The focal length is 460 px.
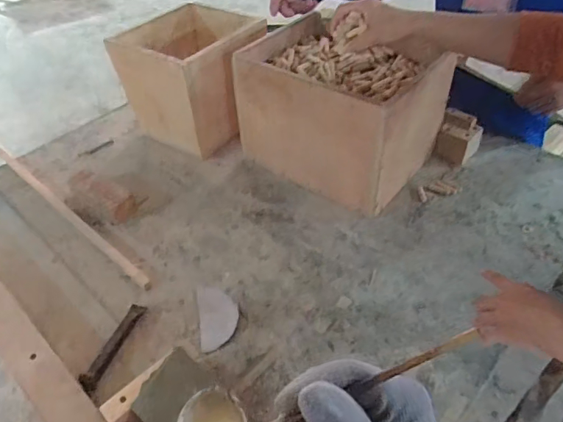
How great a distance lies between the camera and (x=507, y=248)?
2.633ft

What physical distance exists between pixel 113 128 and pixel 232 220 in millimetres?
477

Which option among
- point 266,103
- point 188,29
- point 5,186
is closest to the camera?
point 266,103

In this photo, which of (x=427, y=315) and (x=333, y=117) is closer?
(x=427, y=315)

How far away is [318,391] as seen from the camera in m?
0.230

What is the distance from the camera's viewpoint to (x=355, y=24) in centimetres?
71.2

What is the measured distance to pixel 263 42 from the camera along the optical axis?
3.044 feet

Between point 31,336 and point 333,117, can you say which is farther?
point 333,117

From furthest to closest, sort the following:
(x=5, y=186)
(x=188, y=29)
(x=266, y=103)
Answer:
(x=188, y=29)
(x=5, y=186)
(x=266, y=103)

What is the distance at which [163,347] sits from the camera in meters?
0.688

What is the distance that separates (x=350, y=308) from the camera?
72.8 cm

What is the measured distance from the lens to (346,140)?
815 mm

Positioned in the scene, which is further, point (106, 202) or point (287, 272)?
point (106, 202)

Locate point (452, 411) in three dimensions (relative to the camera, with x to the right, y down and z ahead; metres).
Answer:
(0.232, 0.273, 0.634)

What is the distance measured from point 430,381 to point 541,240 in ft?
1.128

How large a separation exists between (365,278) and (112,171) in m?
0.591

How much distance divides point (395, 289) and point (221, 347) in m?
0.288

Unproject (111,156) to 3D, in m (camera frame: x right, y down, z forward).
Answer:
(-0.386, -0.124, 1.045)

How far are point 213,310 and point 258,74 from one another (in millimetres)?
429

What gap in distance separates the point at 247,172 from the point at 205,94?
7.22 inches

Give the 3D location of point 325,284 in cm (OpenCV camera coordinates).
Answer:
(7.2, 12.0, 76.1)

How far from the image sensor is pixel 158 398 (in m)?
0.586

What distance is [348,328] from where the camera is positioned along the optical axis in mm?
701
